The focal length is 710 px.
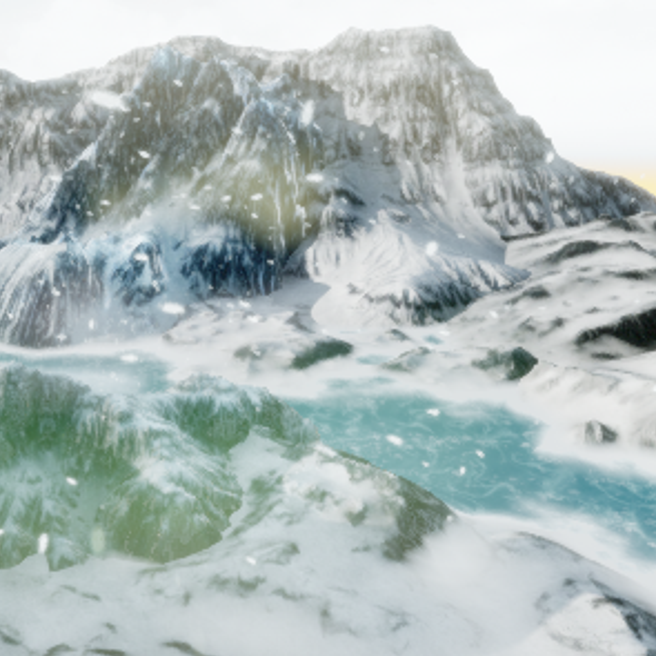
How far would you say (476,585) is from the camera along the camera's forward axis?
18.5 feet

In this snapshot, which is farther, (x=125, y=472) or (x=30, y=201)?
(x=30, y=201)

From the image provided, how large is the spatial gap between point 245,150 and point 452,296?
18.9 feet

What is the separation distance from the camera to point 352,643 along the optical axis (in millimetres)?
4840

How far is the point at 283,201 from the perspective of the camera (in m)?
15.0

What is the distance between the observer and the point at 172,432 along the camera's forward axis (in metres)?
6.29

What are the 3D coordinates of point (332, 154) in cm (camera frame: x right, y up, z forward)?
(3, 414, 1680)

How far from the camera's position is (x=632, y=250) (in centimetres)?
1306

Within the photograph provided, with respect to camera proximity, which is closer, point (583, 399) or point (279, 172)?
point (583, 399)

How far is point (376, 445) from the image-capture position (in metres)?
8.41

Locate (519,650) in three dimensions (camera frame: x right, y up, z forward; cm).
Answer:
(113, -199, 501)

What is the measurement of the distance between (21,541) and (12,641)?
0.91 metres

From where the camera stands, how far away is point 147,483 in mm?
5731

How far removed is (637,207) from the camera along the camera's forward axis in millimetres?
18366

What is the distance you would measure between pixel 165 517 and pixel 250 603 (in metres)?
0.93

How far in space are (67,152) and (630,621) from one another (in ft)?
53.9

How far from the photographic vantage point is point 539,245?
15.0 meters

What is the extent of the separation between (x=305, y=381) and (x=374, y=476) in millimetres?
3354

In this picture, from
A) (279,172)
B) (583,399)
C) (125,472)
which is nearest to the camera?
(125,472)

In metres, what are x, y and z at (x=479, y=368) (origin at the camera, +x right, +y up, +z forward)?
(1.86, -0.46, 9.91)

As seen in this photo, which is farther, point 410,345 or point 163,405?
point 410,345

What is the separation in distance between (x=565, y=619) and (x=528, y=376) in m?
4.63

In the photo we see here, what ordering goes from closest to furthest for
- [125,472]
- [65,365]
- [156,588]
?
[156,588] → [125,472] → [65,365]
